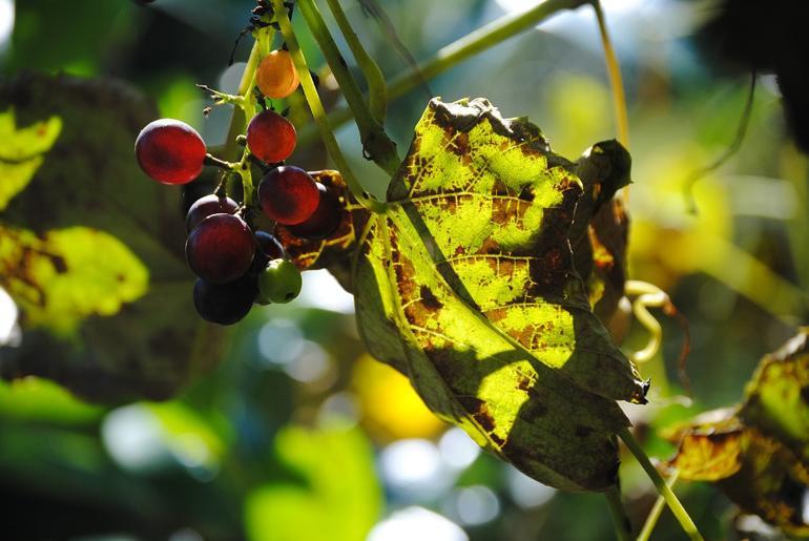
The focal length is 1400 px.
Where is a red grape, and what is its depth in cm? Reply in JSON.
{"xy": [170, 151], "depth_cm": 31.1}
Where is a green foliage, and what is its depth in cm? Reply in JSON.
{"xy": [495, 295], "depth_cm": 31.8}
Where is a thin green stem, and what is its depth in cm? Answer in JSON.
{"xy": [245, 117], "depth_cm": 35.1}
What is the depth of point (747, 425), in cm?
39.5
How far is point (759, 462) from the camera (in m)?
0.395
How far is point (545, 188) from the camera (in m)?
0.308
